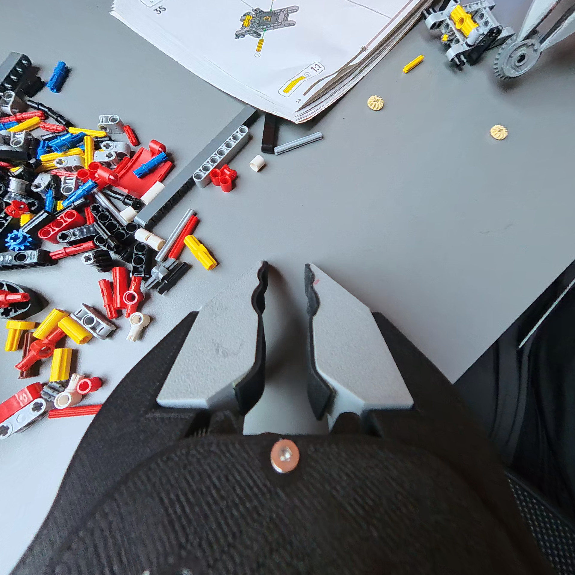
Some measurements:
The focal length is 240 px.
[request] What depth does the camera see the point at (48, 193) at, in inches?
[reply] It's about 5.9 inches away.
[request] What depth does the camera see the point at (45, 226) at, in inches?
[reply] It's about 5.6 inches away.
[request] What depth does the camera see the point at (365, 52) at, in inches?
[reply] It's about 7.8 inches away.
[request] What depth does the camera see the point at (274, 212) at, in inches?
[reply] It's about 6.5 inches away.
[request] What depth does the camera see the point at (445, 91) at, in inches?
[reply] It's about 8.2 inches away.
[request] What depth does the camera see the point at (249, 206) at, in inches?
[reply] It's about 6.5 inches away.
[request] In this picture, how far from the camera is the point at (268, 5), in inches?
[reply] 8.3 inches or so.
[request] What is the true 3D distance from the point at (365, 52) to the point at (45, 226), in inches?
[reply] Estimated: 10.4 inches.
